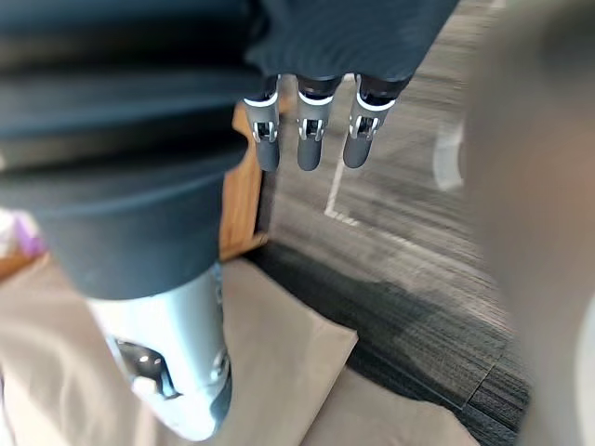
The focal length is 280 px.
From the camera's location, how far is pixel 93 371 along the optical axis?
0.409 m

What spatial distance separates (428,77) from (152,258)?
653mm

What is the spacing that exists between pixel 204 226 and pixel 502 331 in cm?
69.3

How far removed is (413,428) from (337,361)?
0.482 feet

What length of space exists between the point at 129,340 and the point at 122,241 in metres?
0.040

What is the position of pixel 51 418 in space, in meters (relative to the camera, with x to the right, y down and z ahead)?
(-0.318, 0.247, 0.367)

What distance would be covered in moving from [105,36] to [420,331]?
73.8 cm

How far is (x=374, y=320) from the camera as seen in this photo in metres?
0.706

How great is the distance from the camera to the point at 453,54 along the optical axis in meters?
0.530

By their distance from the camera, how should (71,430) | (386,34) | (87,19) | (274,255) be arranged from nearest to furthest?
(87,19)
(386,34)
(71,430)
(274,255)

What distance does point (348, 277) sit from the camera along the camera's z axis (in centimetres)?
72.3

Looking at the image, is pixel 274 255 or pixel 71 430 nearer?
pixel 71 430

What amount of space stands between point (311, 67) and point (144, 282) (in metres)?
0.070

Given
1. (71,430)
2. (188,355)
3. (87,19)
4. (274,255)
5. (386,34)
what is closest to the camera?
(87,19)

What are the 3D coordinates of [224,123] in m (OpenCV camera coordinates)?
(-0.015, -0.026, 0.065)

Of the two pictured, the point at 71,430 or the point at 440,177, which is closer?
the point at 71,430

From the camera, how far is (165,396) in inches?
4.60

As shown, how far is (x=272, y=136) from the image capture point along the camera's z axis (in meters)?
0.156

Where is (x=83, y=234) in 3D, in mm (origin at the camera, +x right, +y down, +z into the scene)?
(-48, 0, 65)

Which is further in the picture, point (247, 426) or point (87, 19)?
point (247, 426)

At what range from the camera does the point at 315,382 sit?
0.471 metres

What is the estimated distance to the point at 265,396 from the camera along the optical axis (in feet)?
1.468

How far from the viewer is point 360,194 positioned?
2.197 feet
